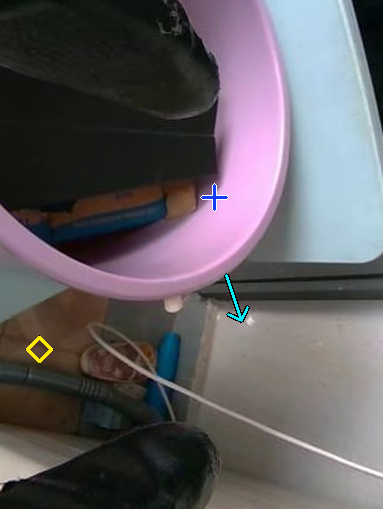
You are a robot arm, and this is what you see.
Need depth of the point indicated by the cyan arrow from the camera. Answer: Around 41.4 inches.
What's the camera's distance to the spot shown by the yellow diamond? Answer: Around 36.5 inches.
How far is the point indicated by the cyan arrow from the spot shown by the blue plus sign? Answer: Around 24.9 inches.
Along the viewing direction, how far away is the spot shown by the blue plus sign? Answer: Around 17.8 inches.
